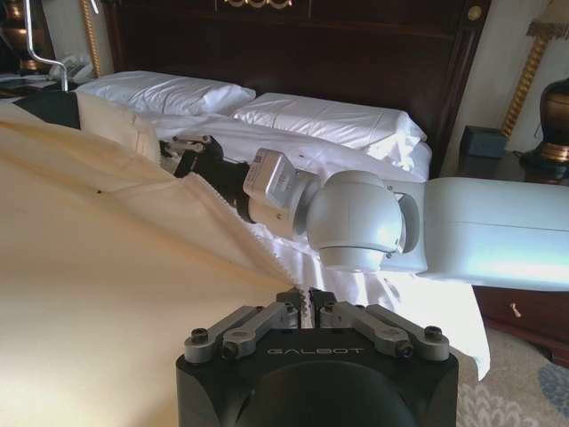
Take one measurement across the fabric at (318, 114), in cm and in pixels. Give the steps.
True span ~ 69.7 cm
Opposite edges: (259, 97), (417, 143)
Span in the image = sqrt((417 - 259)**2 + (143 - 97)**2) = 165 px
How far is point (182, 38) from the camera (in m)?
1.823
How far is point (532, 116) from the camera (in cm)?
138.5
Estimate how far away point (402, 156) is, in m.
1.211
